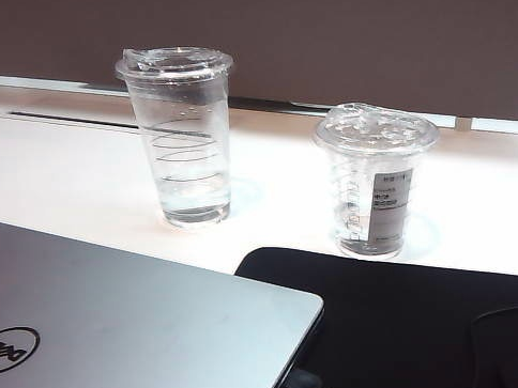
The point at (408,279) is zero centimetres above the work surface.
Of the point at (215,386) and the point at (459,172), the point at (459,172) is lower.
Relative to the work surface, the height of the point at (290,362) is two centimetres.
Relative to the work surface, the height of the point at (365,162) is nine centimetres.
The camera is twenty-two centimetres above the work surface.
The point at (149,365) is two centimetres above the work surface.
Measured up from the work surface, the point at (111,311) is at two centimetres.
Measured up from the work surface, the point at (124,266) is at two centimetres.
